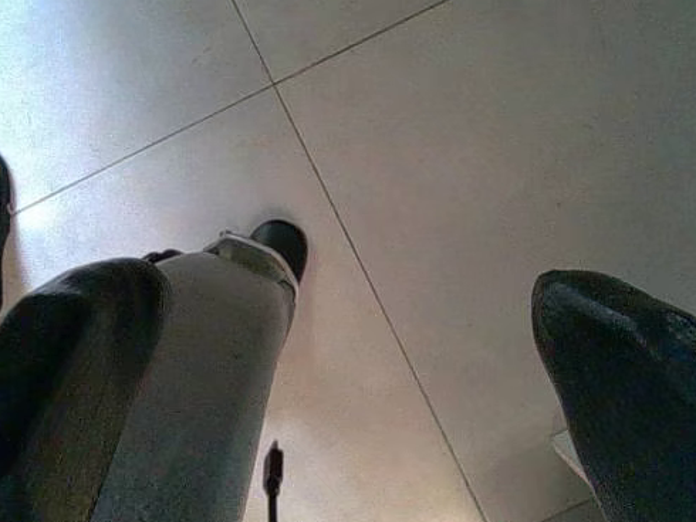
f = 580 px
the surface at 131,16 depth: 579 mm.
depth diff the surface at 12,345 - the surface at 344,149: -539 mm.
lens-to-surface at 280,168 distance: 603 mm.
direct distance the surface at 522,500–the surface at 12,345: 693 mm.
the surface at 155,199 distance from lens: 600 mm.
